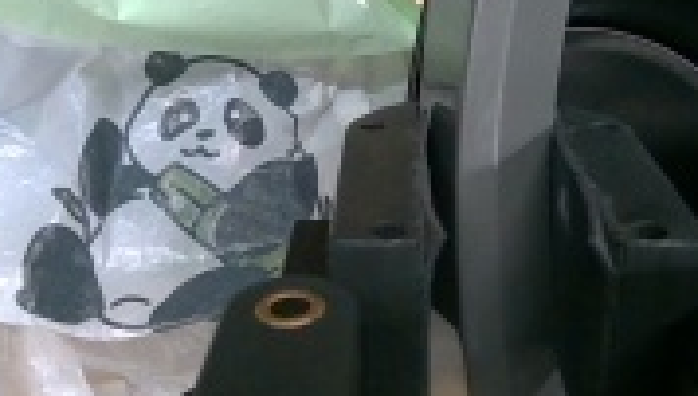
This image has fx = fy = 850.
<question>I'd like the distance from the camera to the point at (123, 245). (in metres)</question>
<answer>0.195 m</answer>
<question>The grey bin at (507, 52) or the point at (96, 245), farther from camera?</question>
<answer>the point at (96, 245)</answer>
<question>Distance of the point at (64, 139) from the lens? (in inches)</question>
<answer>7.6 in</answer>
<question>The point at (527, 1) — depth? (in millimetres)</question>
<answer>88 mm</answer>
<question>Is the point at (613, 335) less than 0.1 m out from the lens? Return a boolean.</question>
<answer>true</answer>
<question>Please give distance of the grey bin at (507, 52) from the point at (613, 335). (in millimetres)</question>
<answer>31 mm</answer>
